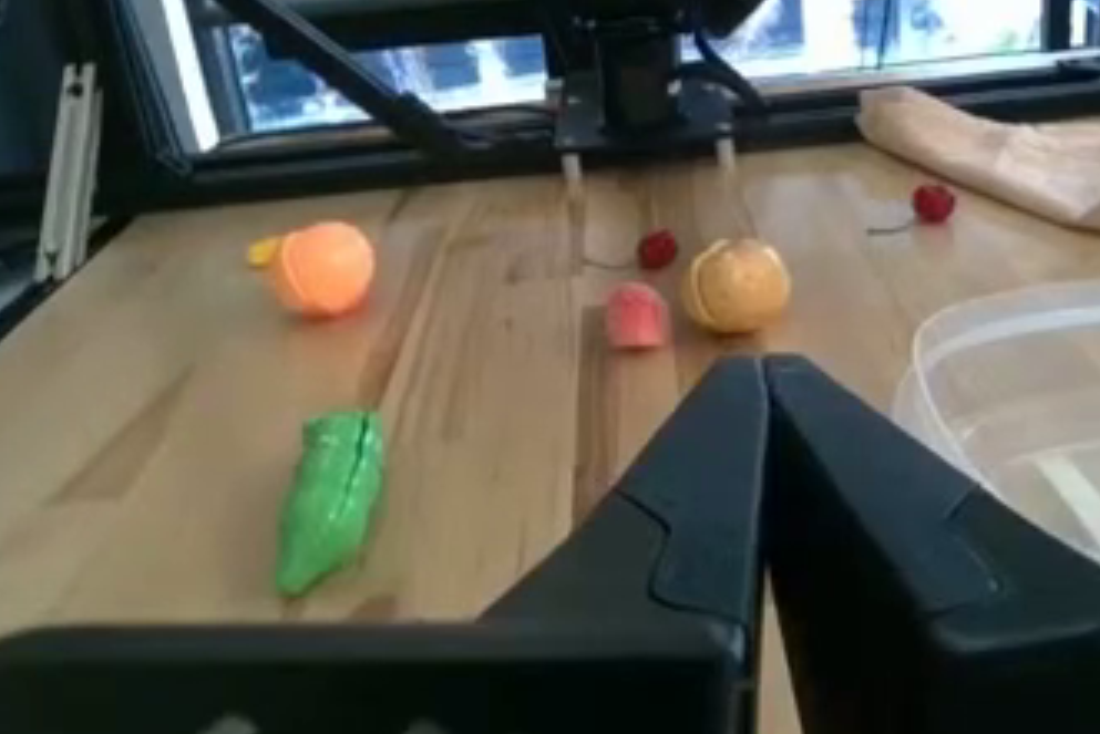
Operator: If the camera were centred on the orange ball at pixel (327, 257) and should pan to centre the red cherry at pixel (659, 244), which pan direction would be an error, right or left?
[1] left
[2] right
Robot: [1]
Operator: If the arm must grab whichever item is horizontally nearer the right edge of the image, which does it take, the orange ball or the red cherry at pixel (659, 244)?
[1] the red cherry
[2] the orange ball
Robot: [1]
